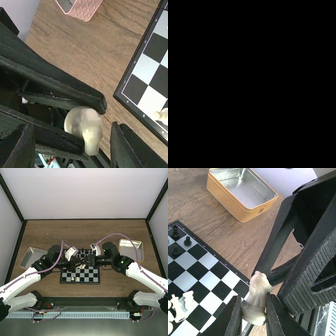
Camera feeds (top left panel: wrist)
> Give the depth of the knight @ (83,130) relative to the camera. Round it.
10 centimeters.
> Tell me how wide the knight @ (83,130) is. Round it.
2 centimeters.
